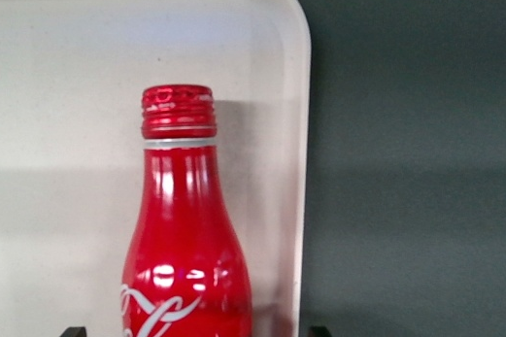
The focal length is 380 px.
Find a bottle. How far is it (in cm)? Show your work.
Location: (189, 263)
Edge pixels: (125, 261), (244, 261)
Apparent size = 244 - 125 = 119 px
Actual size ≈ 4.6 cm
Depth = focal length · actual size / apparent size = 380 · 4.6 / 119 = 14.7 cm
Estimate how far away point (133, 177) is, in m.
0.182
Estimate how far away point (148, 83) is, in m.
0.176
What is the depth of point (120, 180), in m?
0.182
